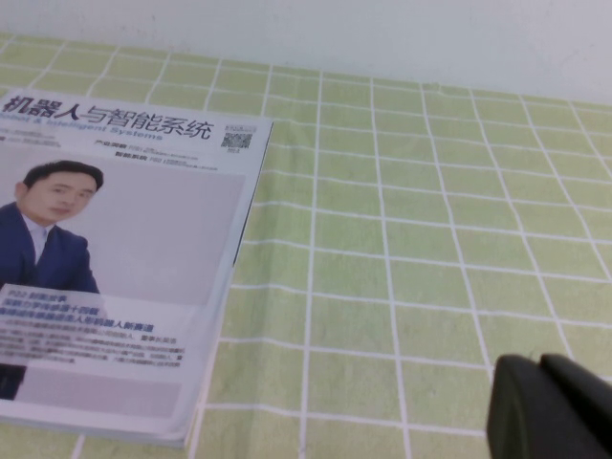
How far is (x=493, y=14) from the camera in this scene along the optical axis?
516 millimetres

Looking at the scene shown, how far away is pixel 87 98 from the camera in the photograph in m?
0.466

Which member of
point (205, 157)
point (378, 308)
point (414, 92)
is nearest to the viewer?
point (378, 308)

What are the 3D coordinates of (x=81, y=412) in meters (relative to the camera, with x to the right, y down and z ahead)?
(-0.098, 0.075, 0.258)

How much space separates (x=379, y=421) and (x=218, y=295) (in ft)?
0.359

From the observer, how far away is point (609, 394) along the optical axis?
96 mm

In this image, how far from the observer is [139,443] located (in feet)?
0.823

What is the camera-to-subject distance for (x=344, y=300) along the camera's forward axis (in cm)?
32.9

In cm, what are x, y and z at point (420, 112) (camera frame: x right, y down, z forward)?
(10.3, -11.5, 51.5)

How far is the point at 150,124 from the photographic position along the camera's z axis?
0.447 m

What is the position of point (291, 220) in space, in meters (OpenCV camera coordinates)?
(-0.009, -0.014, 0.378)

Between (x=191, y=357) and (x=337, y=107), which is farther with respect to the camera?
(x=337, y=107)

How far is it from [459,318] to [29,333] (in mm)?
226

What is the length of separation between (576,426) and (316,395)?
0.200m

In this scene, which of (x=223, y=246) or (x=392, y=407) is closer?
(x=392, y=407)

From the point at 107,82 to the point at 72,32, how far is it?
0.100 meters

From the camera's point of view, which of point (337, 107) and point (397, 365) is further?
point (337, 107)

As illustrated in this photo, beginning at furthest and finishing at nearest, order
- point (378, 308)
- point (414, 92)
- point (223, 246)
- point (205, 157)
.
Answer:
1. point (414, 92)
2. point (205, 157)
3. point (223, 246)
4. point (378, 308)

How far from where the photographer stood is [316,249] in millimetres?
360

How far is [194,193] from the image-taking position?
387mm

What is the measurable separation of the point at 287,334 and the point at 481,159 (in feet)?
0.810

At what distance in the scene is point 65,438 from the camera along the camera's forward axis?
249 millimetres

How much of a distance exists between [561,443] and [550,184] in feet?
1.313
